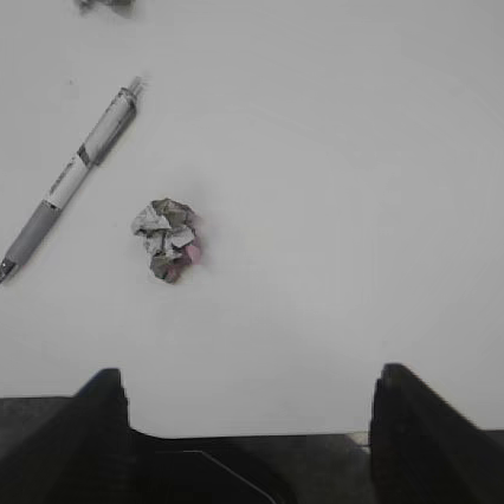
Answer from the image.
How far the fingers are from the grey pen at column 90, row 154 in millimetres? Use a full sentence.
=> Measured at the fingertips, my distance to the grey pen at column 90, row 154 is 261 mm.
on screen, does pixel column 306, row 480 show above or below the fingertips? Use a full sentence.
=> Pixel column 306, row 480 appears below the fingertips in the photo.
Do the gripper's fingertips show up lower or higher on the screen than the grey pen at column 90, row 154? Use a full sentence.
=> In the image, the gripper's fingertips appear lower than the grey pen at column 90, row 154.
